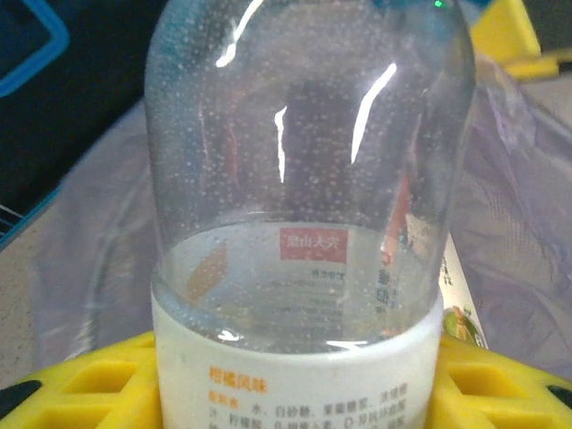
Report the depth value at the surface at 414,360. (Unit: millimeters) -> 53
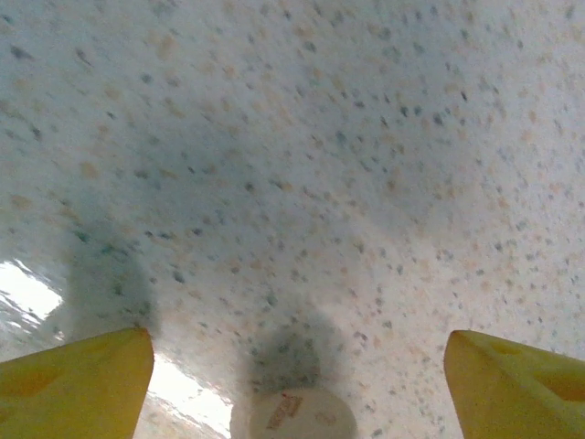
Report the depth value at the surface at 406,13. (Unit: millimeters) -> 101
